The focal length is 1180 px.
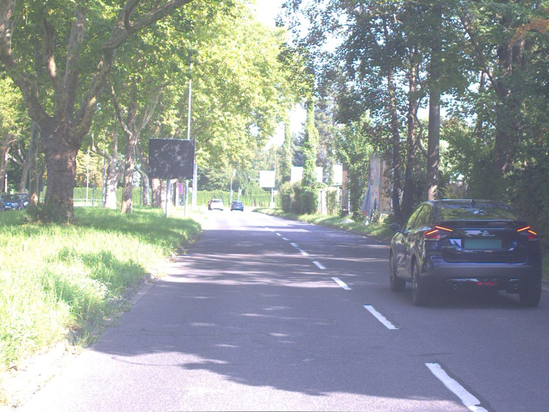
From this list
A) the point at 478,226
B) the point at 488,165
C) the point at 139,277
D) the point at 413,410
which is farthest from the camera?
the point at 488,165

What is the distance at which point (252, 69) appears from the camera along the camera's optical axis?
54975mm

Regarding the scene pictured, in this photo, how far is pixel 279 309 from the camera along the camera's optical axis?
1649 cm

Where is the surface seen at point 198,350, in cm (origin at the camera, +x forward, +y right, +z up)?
(1209, -78, -147)

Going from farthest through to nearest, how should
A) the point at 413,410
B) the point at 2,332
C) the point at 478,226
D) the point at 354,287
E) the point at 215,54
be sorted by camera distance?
1. the point at 215,54
2. the point at 354,287
3. the point at 478,226
4. the point at 2,332
5. the point at 413,410

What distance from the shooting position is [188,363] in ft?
36.7

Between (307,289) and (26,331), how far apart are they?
1065 centimetres

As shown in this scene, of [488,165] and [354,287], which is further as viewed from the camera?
[488,165]

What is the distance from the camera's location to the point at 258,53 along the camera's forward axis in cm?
5819

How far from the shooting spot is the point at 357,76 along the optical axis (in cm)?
4785

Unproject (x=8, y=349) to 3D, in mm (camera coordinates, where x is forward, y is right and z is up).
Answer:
(9614, -2184, -1169)

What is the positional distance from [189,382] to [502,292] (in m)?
6.66

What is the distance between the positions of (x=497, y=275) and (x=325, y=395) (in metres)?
6.44

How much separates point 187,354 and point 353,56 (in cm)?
3620

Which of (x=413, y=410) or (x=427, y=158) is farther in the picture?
(x=427, y=158)

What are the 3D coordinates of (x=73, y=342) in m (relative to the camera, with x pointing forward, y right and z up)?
(11.56, -1.98, -1.34)

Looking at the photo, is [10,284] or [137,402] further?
[10,284]

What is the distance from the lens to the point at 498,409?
8.97 meters

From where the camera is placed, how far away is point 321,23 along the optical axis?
44.1 metres

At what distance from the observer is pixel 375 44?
3940 cm

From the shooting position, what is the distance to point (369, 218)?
193ft

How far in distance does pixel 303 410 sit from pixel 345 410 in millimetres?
328

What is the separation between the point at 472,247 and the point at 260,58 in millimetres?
43058
